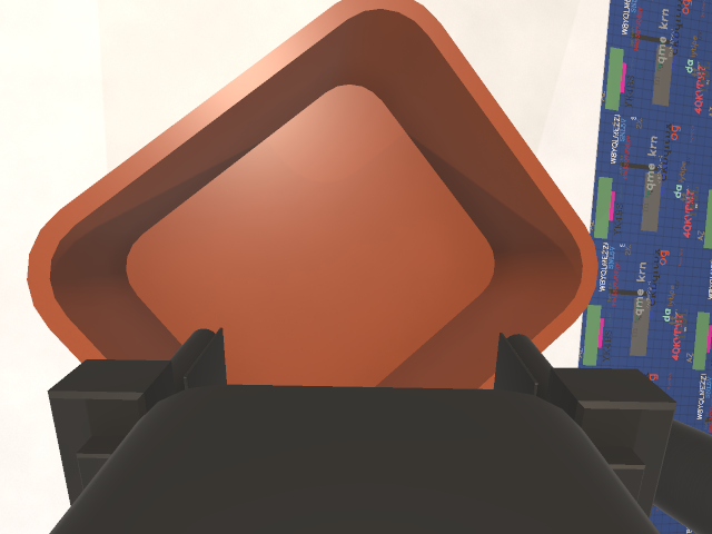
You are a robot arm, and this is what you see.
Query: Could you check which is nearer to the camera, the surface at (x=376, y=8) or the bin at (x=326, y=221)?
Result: surface at (x=376, y=8)
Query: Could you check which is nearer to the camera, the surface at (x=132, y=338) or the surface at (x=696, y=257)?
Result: surface at (x=132, y=338)
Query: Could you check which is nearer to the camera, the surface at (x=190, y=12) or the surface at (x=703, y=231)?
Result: surface at (x=190, y=12)
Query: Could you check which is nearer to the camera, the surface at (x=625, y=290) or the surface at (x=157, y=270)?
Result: surface at (x=157, y=270)
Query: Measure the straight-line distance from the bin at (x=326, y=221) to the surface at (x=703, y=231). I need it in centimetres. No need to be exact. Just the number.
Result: 130
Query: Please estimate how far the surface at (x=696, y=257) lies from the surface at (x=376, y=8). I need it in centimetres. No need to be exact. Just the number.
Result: 133
